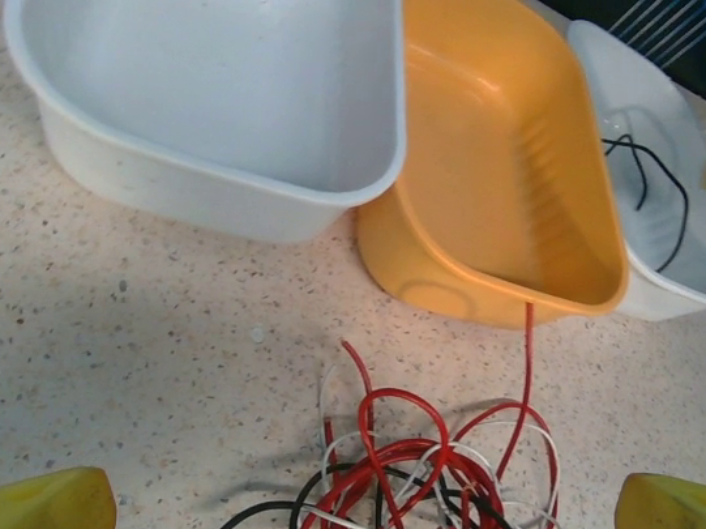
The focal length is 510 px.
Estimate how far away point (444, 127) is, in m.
0.369
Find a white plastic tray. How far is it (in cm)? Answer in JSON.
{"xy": [247, 118], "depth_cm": 28.6}
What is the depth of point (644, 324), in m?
0.414
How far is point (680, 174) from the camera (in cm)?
45.0
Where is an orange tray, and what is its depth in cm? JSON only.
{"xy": [496, 218], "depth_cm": 35.9}
